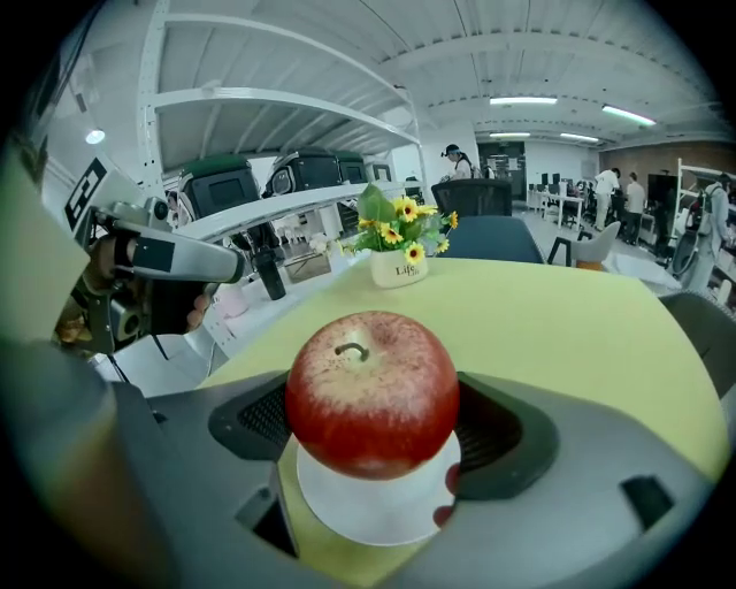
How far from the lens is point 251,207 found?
44.6 cm

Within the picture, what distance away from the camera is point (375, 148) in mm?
1461

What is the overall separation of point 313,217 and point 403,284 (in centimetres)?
435.8

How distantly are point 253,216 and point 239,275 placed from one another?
1.611ft

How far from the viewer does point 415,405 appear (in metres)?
0.051

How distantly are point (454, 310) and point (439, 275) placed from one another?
12.6 centimetres

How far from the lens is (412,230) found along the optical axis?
1.009 ft

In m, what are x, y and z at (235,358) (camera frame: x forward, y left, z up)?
(0.260, 0.252, -0.126)

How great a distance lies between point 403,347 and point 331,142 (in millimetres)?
1550

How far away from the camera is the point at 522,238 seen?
513 mm

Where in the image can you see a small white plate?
(372,515)

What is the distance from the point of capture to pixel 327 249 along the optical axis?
782mm

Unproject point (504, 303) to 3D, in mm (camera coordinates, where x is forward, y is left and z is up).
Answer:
(250, -221, -22)

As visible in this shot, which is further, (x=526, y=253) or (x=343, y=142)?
(x=343, y=142)

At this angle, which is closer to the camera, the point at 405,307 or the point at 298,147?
the point at 405,307

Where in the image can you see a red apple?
[372, 390]

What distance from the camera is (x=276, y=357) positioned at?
0.824 feet

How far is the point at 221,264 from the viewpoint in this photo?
9.5cm

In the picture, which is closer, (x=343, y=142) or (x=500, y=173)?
(x=343, y=142)
